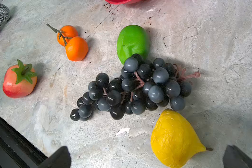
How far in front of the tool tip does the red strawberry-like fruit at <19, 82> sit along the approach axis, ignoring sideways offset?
0.188 m.
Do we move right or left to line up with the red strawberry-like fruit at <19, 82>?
Left.
